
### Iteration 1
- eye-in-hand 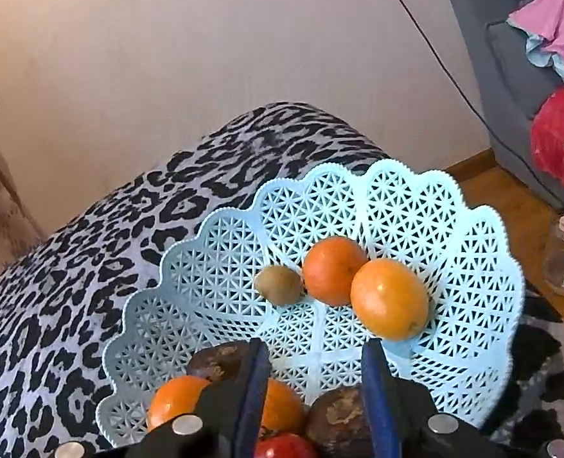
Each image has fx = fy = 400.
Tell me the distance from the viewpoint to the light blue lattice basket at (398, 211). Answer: 23 centimetres

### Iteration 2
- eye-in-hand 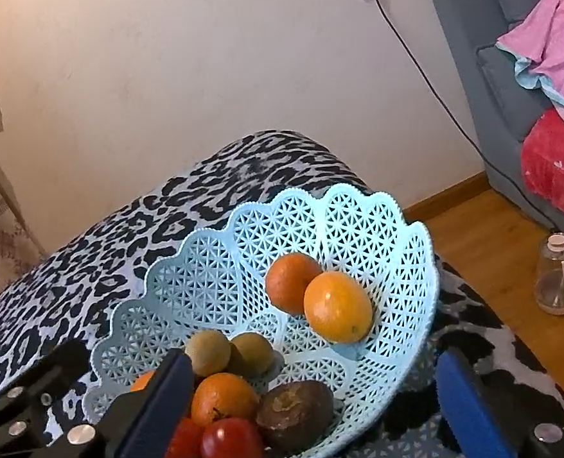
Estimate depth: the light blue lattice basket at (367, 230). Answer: 24 centimetres
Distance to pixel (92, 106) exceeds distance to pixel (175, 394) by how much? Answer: 110 centimetres
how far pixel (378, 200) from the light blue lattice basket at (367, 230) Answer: 2 centimetres

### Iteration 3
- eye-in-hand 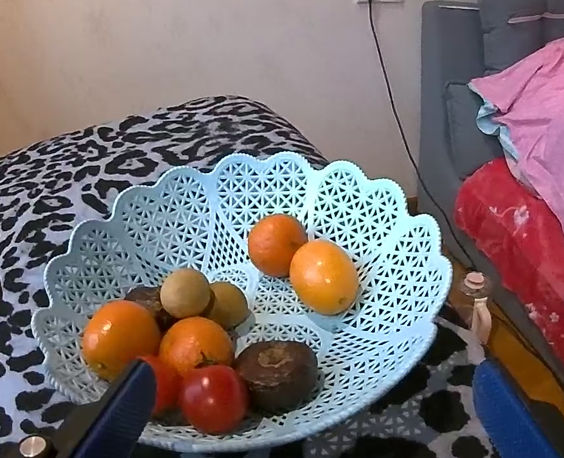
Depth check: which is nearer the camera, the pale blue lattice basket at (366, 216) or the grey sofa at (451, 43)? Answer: the pale blue lattice basket
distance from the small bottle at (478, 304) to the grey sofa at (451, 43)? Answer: 88 centimetres

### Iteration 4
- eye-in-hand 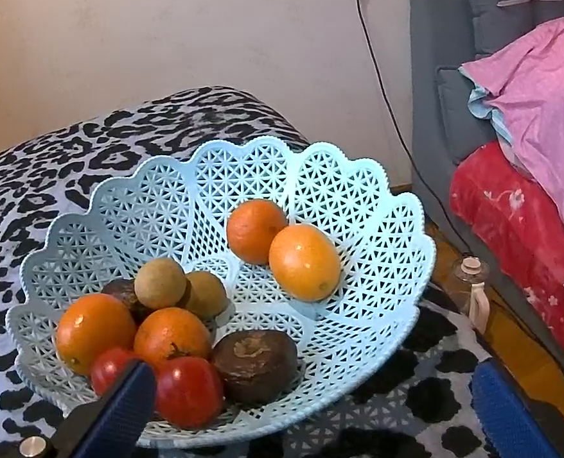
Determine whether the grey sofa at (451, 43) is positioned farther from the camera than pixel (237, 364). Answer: yes
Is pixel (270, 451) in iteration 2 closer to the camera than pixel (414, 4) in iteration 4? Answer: yes
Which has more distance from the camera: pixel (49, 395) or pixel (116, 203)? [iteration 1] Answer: pixel (116, 203)
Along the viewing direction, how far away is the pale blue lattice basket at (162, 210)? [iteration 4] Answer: 27 centimetres
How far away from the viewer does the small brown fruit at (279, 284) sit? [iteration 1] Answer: 24 centimetres
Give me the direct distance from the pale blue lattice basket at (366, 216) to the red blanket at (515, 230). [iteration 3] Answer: 93 centimetres
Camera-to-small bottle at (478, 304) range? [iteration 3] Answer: 92 centimetres
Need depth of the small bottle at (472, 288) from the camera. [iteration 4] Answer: 92 centimetres
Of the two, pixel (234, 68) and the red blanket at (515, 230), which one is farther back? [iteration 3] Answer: pixel (234, 68)
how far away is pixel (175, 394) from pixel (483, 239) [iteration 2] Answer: 135 centimetres
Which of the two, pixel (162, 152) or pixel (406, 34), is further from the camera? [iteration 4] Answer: pixel (406, 34)
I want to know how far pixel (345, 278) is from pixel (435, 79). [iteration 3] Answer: 128 centimetres
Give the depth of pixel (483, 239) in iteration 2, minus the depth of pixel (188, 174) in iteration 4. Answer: 97 centimetres
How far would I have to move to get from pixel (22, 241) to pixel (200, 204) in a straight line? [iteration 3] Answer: 20 centimetres
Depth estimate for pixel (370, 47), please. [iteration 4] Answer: 126 centimetres
